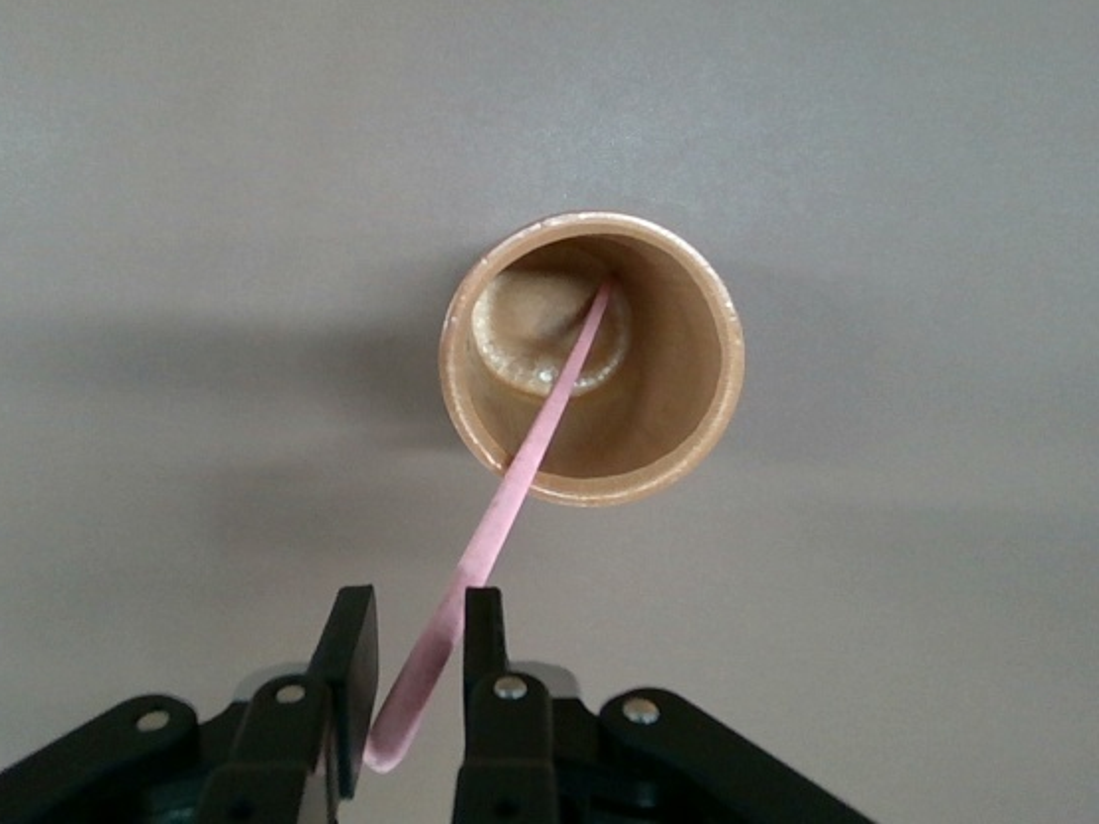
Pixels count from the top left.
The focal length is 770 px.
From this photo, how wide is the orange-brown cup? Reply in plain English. The real width of the orange-brown cup is roughly 8.1cm.
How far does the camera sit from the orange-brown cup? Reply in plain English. The scene depth at the orange-brown cup is 25.9cm.
